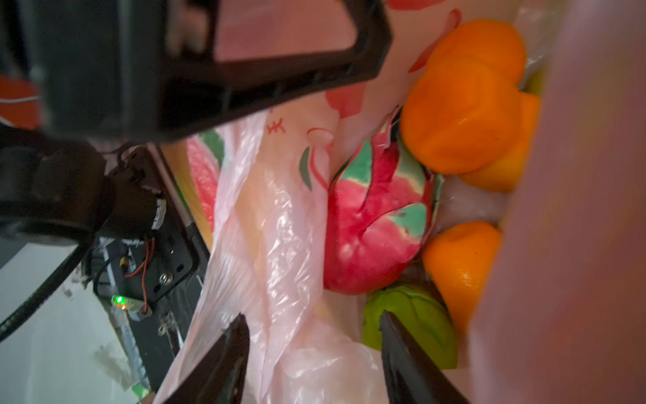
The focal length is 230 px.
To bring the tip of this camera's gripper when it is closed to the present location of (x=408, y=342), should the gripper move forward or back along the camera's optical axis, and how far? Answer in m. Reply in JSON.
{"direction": "back", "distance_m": 0.021}

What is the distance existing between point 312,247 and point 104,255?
32.7 centimetres

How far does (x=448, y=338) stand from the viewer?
0.141 m

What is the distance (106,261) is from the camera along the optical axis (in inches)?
11.59

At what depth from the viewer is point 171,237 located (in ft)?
0.908

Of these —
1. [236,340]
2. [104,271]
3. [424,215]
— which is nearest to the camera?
[236,340]

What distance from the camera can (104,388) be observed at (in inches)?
9.97

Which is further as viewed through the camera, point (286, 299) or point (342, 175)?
point (342, 175)

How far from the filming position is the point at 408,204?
0.147 metres

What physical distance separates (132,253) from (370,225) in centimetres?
30.4

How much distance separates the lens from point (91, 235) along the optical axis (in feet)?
0.664

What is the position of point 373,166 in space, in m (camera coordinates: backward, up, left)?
(-0.162, 0.019, -0.042)

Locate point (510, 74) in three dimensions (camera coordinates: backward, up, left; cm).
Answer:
(-15.3, 7.7, -13.3)

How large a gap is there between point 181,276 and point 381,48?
0.286 meters

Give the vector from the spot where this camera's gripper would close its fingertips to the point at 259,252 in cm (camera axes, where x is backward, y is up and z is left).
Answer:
(-3.1, 2.1, 3.0)

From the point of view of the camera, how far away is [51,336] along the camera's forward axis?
286 millimetres

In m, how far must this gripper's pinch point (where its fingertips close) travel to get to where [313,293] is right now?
0.029

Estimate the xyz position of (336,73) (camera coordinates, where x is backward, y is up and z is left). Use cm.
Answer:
(-7.2, 3.6, -0.7)

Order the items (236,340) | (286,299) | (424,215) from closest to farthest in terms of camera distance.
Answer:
(236,340)
(286,299)
(424,215)

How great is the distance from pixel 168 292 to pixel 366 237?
24.6 cm

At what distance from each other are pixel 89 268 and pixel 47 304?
75 millimetres

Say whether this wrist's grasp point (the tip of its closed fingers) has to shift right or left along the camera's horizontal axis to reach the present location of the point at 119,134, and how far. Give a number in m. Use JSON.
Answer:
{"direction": "left", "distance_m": 0.032}

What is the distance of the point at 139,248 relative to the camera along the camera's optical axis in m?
0.282

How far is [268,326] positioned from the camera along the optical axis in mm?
119

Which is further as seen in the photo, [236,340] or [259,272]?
[259,272]

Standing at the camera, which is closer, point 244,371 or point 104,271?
point 244,371
